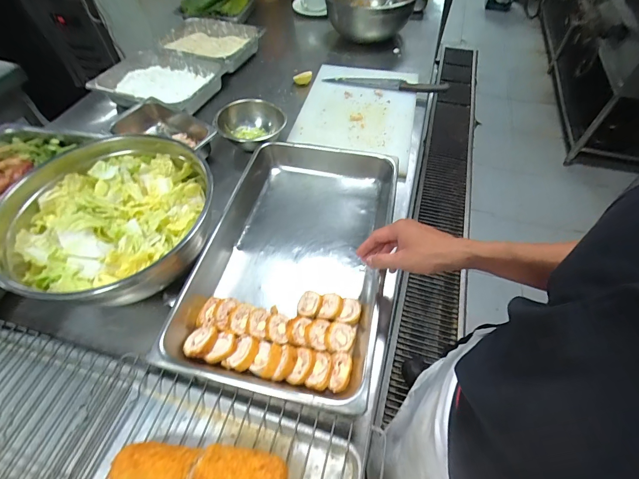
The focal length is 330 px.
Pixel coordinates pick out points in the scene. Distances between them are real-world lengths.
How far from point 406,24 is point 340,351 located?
1361 millimetres

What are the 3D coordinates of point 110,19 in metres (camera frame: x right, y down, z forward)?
(-1.373, -1.445, 2.186)

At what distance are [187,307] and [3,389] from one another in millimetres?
281

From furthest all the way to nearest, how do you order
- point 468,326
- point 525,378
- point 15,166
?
point 468,326
point 15,166
point 525,378

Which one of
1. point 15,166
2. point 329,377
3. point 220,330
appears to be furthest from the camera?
point 15,166

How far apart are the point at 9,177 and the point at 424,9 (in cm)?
168.4

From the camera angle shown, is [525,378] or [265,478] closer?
[525,378]

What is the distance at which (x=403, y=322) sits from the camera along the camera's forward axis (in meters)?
1.54

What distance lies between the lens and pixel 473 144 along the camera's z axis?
2492 millimetres

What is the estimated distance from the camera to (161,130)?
933 millimetres

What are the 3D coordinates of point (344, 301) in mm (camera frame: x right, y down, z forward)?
(43, 106, 567)

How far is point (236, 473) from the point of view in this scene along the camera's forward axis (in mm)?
384

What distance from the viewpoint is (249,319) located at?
54.8cm

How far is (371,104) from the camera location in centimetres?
97.2

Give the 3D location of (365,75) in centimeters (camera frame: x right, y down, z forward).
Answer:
(14.7, -52.8, 107.0)

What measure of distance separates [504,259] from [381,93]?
2.430 ft

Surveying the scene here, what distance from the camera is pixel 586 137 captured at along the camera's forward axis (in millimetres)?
2138

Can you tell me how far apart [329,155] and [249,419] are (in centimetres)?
54.6

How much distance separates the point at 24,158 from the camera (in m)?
0.78

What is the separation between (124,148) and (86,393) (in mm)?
459

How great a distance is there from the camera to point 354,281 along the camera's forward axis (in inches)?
38.89

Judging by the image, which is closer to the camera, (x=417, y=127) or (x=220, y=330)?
(x=220, y=330)

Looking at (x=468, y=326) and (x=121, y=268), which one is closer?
(x=121, y=268)
